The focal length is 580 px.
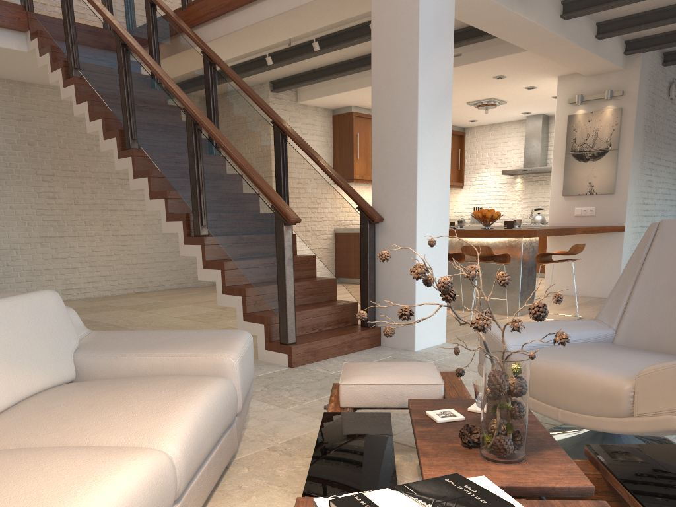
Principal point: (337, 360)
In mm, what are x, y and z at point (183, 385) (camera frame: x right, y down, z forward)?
(-560, 91, 2090)

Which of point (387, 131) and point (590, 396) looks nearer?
point (590, 396)

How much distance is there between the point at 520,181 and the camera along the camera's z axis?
10.8 meters

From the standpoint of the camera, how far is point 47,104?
303 inches

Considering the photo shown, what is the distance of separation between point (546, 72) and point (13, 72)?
6.58 m

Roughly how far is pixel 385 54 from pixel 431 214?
3.98 feet

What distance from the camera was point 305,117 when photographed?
897 cm

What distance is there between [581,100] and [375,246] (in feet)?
14.5

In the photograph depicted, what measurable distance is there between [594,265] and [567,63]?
2474 mm

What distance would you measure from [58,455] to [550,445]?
132cm

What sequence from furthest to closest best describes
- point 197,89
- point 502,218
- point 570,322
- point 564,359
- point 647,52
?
point 502,218
point 647,52
point 197,89
point 570,322
point 564,359

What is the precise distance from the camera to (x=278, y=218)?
3959mm

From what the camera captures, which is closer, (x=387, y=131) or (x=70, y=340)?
(x=70, y=340)

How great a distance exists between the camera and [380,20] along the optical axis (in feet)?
14.0

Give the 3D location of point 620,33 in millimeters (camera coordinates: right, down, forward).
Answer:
(2974, -3444, 6065)

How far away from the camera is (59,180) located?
794 cm

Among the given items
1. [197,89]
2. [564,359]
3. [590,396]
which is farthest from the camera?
[197,89]

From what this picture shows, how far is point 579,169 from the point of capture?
24.4 feet

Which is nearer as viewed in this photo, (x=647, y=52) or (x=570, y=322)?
(x=570, y=322)

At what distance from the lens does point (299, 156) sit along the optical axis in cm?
501

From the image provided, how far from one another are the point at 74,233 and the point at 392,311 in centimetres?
565

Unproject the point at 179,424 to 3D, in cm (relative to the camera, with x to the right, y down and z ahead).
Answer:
(-49, 20, 177)

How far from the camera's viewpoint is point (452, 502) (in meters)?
1.14
